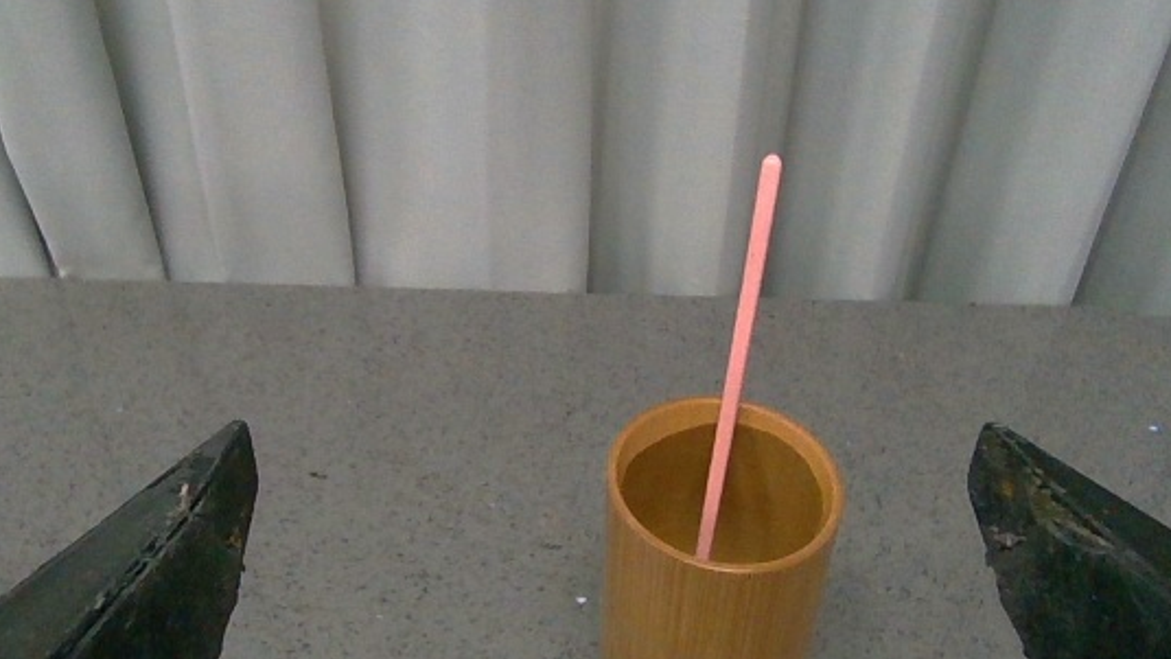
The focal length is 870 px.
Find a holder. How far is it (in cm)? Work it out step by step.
Position in the image: (721, 633)
Edges: (608, 578), (825, 586)
Apparent span = √((825 - 608)² + (586 - 578)²) = 217 px
Physical span ≈ 7.3 cm
Distance from the camera = focal length × physical span / apparent span = 870 × 7.3 / 217 = 29.3 cm
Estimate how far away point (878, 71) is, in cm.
56.0
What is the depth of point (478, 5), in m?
0.522
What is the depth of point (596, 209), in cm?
64.2
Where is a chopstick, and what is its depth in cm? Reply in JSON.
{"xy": [738, 362], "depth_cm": 31.1}
